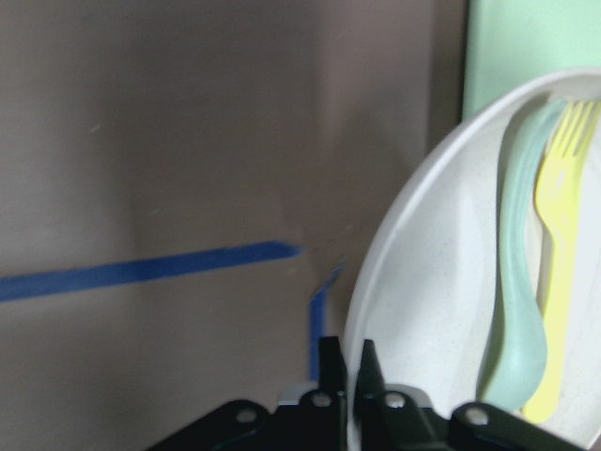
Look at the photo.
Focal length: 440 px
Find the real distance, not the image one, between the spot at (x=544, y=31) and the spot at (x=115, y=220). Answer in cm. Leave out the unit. 26.6
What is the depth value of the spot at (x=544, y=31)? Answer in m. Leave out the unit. 0.266
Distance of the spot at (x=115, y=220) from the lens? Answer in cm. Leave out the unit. 19.1
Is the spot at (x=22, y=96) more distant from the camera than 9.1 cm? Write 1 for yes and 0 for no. 1
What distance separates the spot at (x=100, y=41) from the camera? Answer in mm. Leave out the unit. 175
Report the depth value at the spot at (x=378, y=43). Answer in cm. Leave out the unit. 22.3
